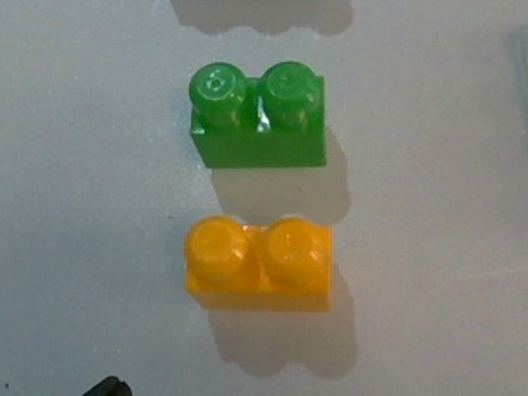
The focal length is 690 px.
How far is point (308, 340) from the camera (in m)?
0.33
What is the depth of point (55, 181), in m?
0.35
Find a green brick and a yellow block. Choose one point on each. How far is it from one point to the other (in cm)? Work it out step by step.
Green brick: pixel (251, 123), depth ≈ 31.4 cm
Yellow block: pixel (239, 266), depth ≈ 28.2 cm
Difference in the image plane ≈ 6.5 cm
Depth difference = 31.4 − 28.2 = 3.2 cm
Distance = √(difference in the image plane² + depth difference²) = √(6.5² + 3.2²) = 7.2 cm
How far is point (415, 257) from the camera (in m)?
0.34
